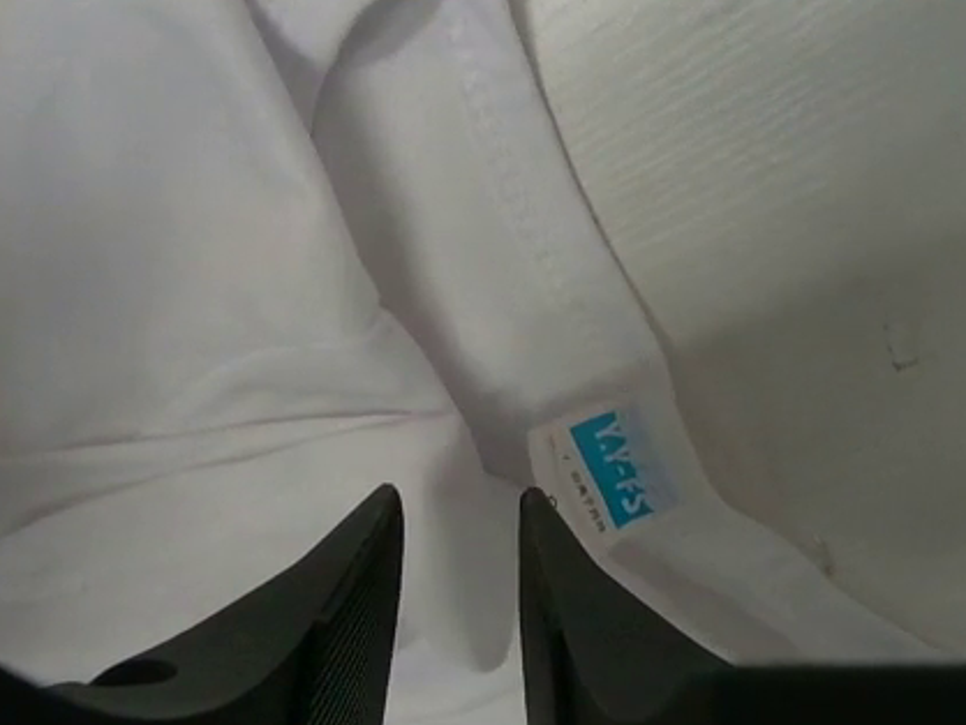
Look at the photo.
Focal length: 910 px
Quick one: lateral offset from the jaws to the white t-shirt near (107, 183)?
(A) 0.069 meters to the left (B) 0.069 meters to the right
(A)

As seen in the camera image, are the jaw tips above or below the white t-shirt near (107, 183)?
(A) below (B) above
(A)

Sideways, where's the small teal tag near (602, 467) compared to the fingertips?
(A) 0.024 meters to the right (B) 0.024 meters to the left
(A)

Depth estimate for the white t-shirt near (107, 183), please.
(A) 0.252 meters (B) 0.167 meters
(B)

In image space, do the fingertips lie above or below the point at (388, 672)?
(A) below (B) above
(B)

